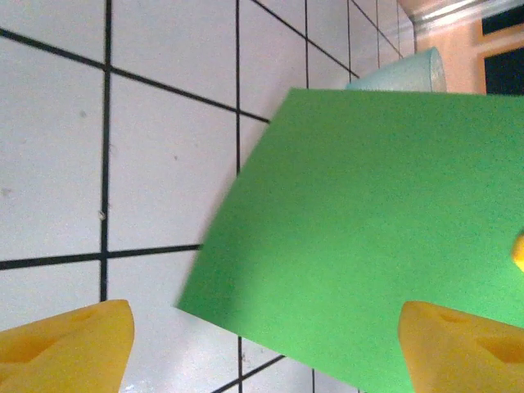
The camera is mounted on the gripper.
**As seen from the camera, a string stretched from the pale teal translucent cup to the gripper would run in which direction, right or left?**
left

**Suppose the pale teal translucent cup gets nudged to the right in the picture; would it end up more centred?**
no

